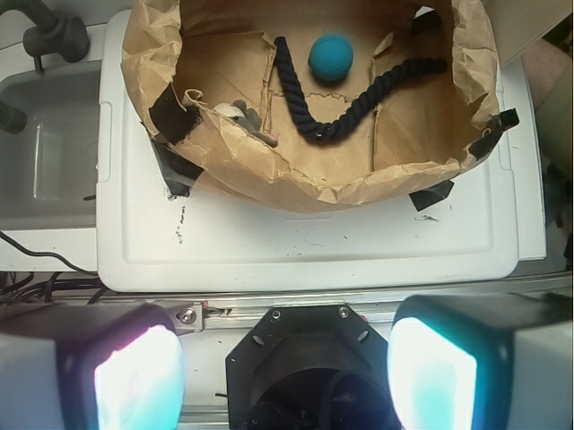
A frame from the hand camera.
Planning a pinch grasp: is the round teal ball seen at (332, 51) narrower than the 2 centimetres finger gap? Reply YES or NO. NO.
